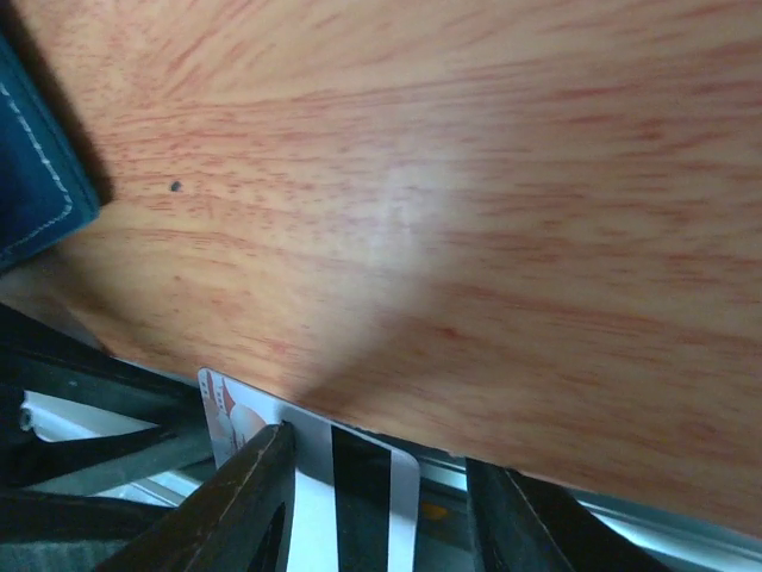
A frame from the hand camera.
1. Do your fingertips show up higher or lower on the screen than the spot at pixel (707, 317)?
Lower.
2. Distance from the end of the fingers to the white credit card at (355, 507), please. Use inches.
0.6in.
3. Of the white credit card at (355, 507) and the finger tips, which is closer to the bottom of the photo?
The white credit card at (355, 507).
